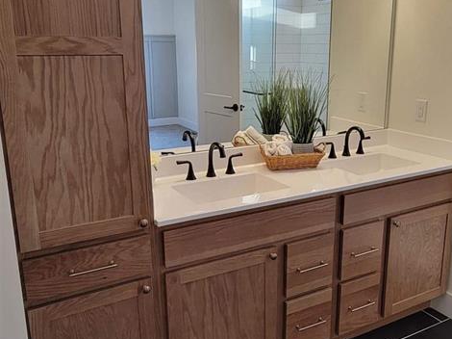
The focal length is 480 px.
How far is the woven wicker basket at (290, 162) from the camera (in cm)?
231.8
